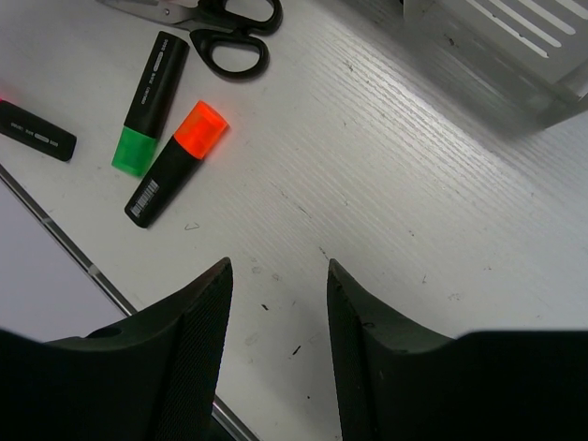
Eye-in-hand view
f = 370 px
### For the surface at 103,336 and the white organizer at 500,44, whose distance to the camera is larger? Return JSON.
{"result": "white organizer at 500,44"}

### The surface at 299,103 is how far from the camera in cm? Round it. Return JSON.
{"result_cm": 25}

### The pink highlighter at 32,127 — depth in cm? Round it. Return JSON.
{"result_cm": 30}

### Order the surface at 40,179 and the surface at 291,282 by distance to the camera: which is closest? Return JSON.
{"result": "surface at 291,282"}

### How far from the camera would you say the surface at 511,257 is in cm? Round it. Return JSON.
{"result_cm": 22}

